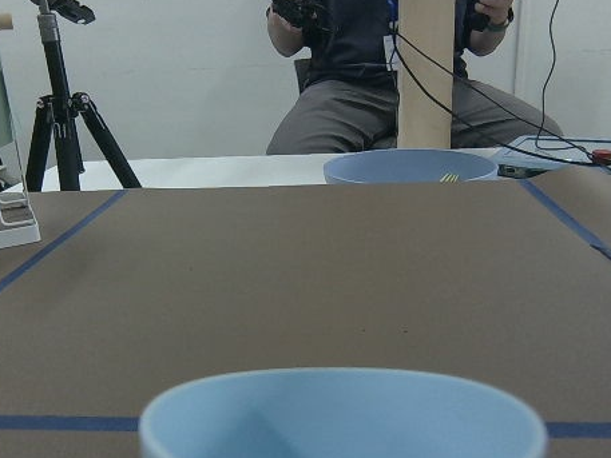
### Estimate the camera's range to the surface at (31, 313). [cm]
36.4 cm

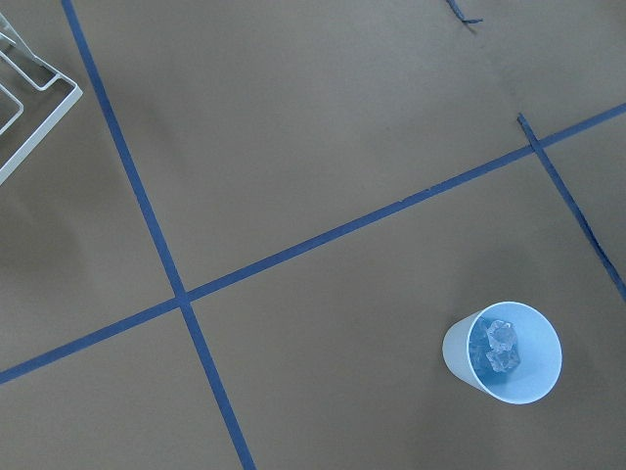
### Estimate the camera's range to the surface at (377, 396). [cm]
41.9 cm

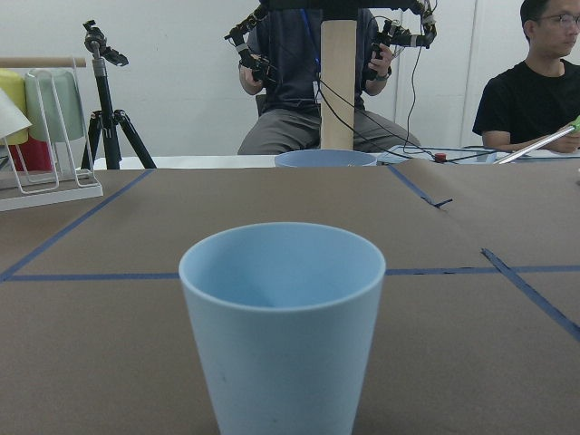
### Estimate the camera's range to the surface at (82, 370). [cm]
23.1 cm

